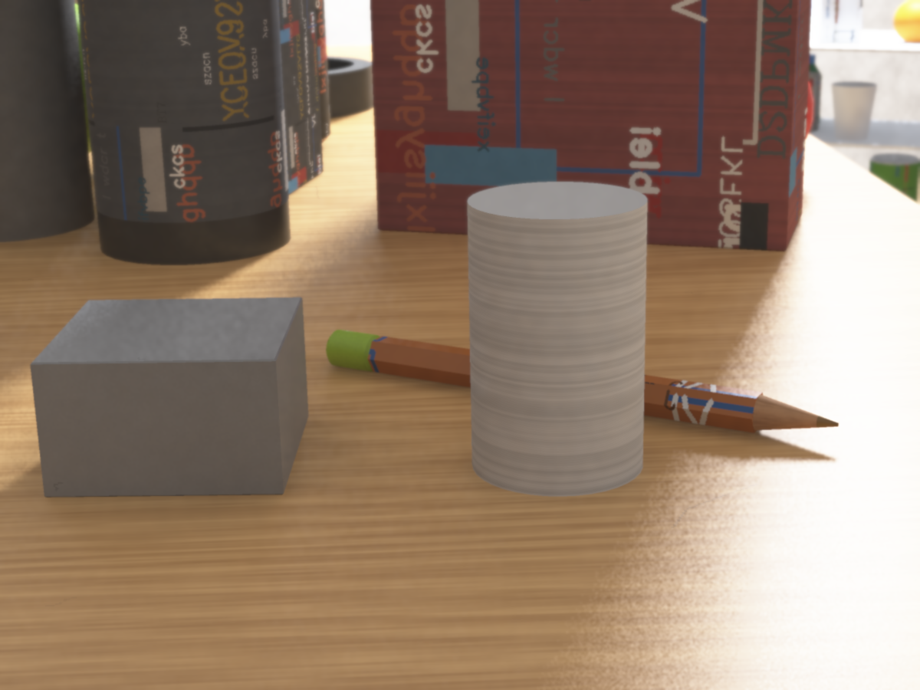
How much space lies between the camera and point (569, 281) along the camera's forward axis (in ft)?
1.039

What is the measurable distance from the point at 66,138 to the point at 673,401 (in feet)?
0.982

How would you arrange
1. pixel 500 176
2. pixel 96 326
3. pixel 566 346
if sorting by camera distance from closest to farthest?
1. pixel 566 346
2. pixel 96 326
3. pixel 500 176

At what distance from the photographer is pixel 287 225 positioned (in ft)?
1.825

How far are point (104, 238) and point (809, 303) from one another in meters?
0.245

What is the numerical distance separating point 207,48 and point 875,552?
0.987 ft

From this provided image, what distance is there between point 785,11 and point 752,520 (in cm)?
24.5

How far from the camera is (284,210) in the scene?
0.552 m

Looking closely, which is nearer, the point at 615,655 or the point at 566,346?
the point at 615,655

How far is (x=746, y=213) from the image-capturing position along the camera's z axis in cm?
53.1

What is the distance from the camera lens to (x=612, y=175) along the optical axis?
54.1 cm

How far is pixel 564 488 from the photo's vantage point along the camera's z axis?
330 mm

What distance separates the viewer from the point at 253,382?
327 mm

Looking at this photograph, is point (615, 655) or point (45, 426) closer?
point (615, 655)

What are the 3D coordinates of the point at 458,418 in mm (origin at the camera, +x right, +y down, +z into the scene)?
(0, 18, 379)

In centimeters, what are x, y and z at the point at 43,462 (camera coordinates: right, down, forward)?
(-9.0, 2.5, 33.3)

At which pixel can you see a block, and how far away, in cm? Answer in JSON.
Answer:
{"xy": [172, 398], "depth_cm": 32.8}

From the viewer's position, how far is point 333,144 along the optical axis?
75.4 centimetres
